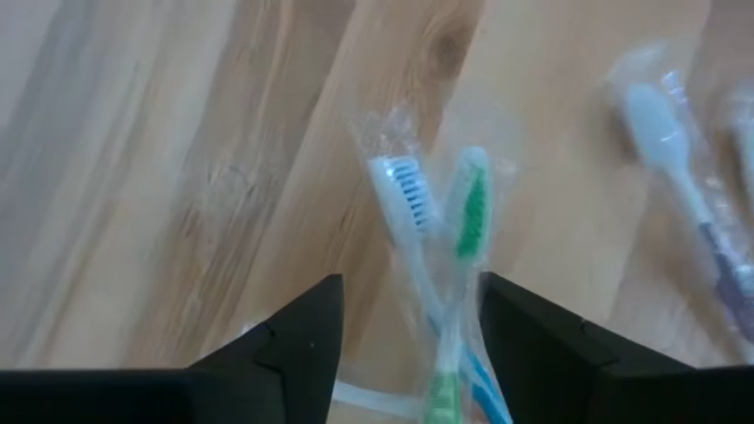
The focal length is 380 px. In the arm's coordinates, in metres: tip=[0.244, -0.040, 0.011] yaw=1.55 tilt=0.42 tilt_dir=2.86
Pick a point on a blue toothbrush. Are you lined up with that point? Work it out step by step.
Blue toothbrush: at (407, 230)
Going straight down, the gripper lands at: (399, 273)
Offset right in the image ≈ 0.001 m
Offset up in the image ≈ 0.016 m
Image right, in the arm's axes = (cos(yaw), sin(yaw)) = (cos(1.55), sin(1.55)) = (0.021, 1.000)
Image up, in the arm's axes = (-sin(yaw), cos(yaw)) = (-1.000, 0.021)
Move = offset right × image right + offset up × image up = 0.001 × (0.021, 1.000) + 0.016 × (-1.000, 0.021) = (-0.016, 0.001) m
Target = tip + move = (0.244, -0.040) + (-0.016, 0.001) = (0.228, -0.039) m
Distance to move = √((-0.016)² + 0.001²) = 0.016 m
Lined up (within 0.02 m)? 0.016 < 0.02, so yes
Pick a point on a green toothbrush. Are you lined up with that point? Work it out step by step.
Green toothbrush: at (468, 237)
Going straight down, the gripper lands at: (399, 273)
Offset right in the image ≈ 0.023 m
Offset up in the image ≈ 0.013 m
Image right, in the arm's axes = (cos(yaw), sin(yaw)) = (cos(1.55), sin(1.55)) = (0.021, 1.000)
Image up, in the arm's axes = (-sin(yaw), cos(yaw)) = (-1.000, 0.021)
Move = offset right × image right + offset up × image up = 0.023 × (0.021, 1.000) + 0.013 × (-1.000, 0.021) = (-0.013, 0.023) m
Target = tip + move = (0.244, -0.040) + (-0.013, 0.023) = (0.231, -0.017) m
Distance to move = √((-0.013)² + 0.023²) = 0.026 m
Lined up (within 0.02 m)? 0.026 ≥ 0.02, so no
